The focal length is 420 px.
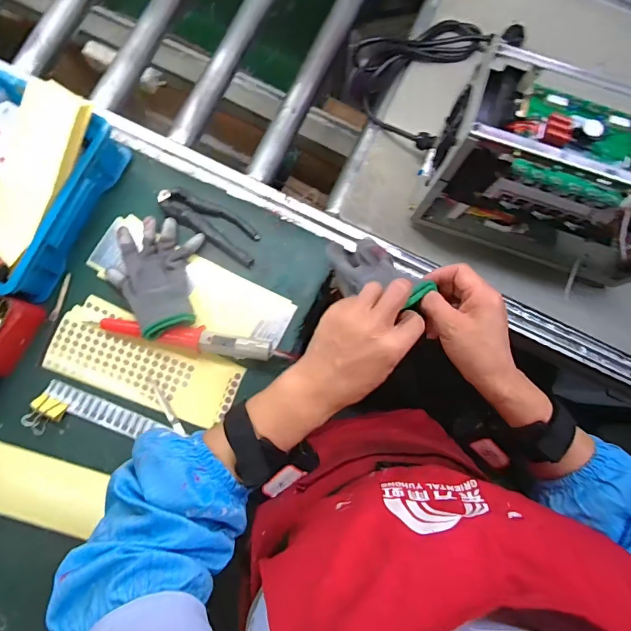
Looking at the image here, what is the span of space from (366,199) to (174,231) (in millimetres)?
311

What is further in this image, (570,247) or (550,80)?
(570,247)

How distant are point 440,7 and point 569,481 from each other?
2.659ft

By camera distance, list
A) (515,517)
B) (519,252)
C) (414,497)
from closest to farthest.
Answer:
1. (515,517)
2. (414,497)
3. (519,252)

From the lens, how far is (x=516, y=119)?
0.523 m

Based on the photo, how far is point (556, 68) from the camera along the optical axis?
50.6 centimetres

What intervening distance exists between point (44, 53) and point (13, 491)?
749mm

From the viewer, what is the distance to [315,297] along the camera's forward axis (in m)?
0.642

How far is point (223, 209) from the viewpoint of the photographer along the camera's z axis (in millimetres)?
662

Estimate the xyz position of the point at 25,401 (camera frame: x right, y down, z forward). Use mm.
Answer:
(-410, 121, 598)

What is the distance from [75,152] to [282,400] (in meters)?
0.470

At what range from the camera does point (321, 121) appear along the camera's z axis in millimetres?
1005

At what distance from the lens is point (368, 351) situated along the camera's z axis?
35.4cm

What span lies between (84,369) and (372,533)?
504 millimetres

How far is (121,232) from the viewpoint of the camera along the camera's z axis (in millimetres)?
637

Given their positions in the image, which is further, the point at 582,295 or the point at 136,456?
the point at 582,295

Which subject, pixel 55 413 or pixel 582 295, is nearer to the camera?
pixel 55 413

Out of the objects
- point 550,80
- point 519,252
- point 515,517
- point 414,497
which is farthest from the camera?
point 519,252

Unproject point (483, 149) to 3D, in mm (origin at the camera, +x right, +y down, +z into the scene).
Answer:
(198, -196, 499)

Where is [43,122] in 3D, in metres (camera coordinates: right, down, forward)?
(-0.411, -0.291, 0.640)

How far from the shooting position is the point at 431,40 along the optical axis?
737mm

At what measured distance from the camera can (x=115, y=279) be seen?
0.623 metres

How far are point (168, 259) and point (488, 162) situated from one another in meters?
0.455
